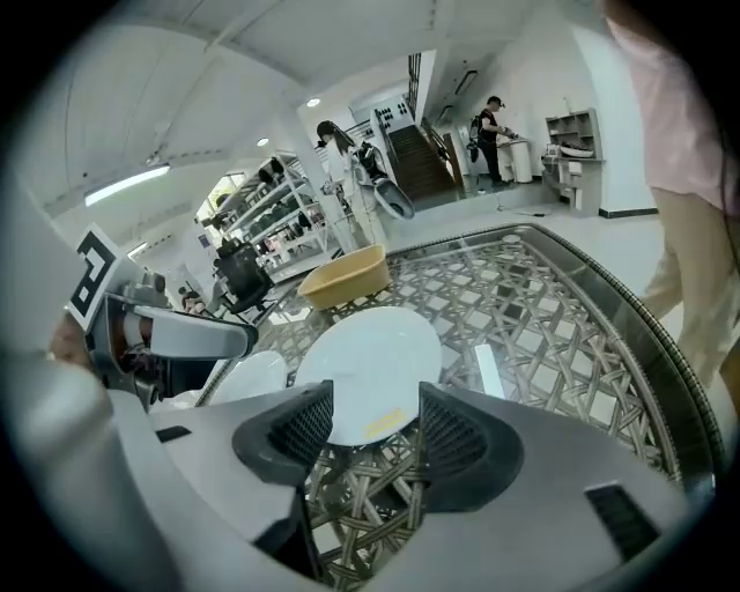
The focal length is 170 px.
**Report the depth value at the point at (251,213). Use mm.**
about 2334 millimeters

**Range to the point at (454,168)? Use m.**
about 3.234 meters

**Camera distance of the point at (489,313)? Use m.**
about 0.175 meters

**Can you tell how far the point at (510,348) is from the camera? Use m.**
about 0.134 meters

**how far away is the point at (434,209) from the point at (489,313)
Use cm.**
about 273.0 centimeters

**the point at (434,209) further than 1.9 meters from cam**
yes

